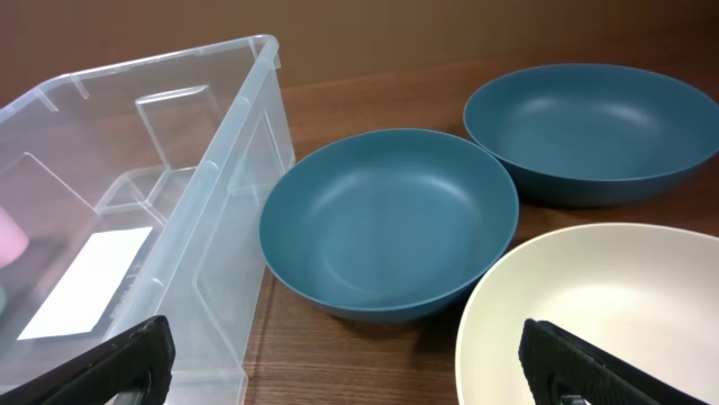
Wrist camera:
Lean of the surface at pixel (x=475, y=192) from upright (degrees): 32°
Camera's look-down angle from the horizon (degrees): 41°
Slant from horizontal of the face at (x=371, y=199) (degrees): 16°
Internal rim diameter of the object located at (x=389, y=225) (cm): 19 cm
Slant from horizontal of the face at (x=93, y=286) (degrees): 1°
